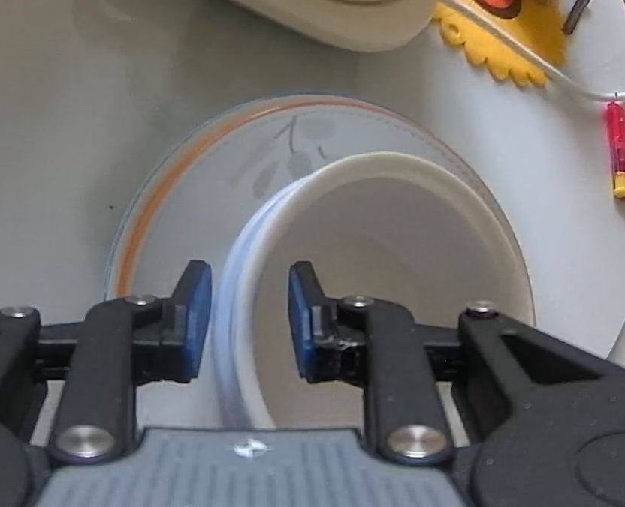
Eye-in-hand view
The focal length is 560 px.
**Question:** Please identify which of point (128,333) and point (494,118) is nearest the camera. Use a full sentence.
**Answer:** Between point (128,333) and point (494,118), the one closer to the camera is point (128,333).

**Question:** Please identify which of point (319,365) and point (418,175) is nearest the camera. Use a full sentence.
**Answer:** Between point (319,365) and point (418,175), the one closer to the camera is point (319,365).

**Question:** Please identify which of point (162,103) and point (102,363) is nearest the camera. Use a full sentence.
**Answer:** Between point (162,103) and point (102,363), the one closer to the camera is point (102,363).

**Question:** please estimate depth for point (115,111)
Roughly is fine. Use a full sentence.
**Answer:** From where the picture was taken, point (115,111) is about 24 centimetres away.

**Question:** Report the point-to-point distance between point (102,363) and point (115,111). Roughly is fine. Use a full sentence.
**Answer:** As the crow flies, point (102,363) to point (115,111) is 19 centimetres.

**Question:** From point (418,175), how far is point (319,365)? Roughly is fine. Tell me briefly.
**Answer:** Straight-line distance, point (418,175) to point (319,365): 10 centimetres.

